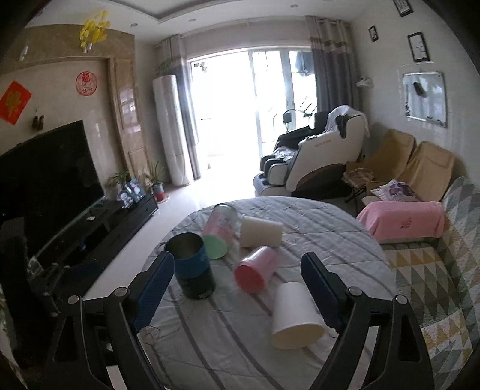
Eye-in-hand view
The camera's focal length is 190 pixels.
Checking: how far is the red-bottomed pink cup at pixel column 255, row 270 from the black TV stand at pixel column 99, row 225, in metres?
roughly 1.532 m

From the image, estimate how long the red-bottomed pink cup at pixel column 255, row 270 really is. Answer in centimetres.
roughly 8.7 cm

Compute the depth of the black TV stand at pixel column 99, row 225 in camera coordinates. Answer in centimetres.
roughly 124.3 cm

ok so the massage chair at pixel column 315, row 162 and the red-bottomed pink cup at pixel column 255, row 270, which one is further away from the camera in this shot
the massage chair

